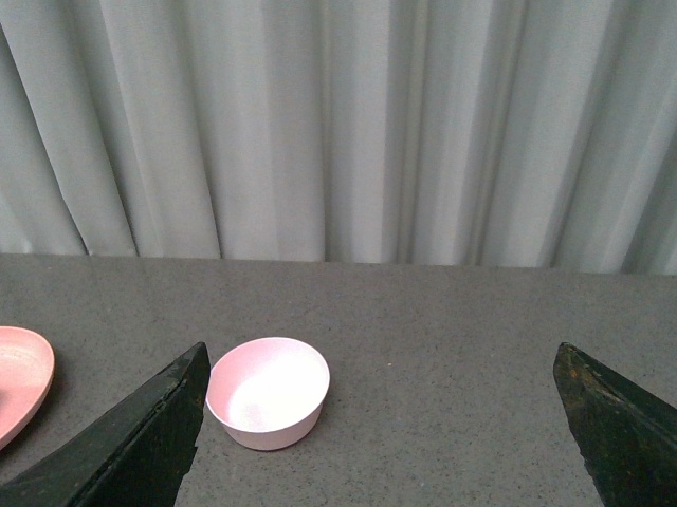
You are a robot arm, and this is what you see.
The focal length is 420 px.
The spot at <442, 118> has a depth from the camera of 60.1 centimeters.
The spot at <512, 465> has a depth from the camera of 38.3 centimeters.
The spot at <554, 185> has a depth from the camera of 62.1 centimeters.
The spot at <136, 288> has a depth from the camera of 63.0 centimeters.
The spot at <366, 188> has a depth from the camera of 63.6 centimeters.
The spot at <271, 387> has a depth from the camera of 46.5 centimeters.
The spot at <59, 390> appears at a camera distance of 46.4 centimeters.
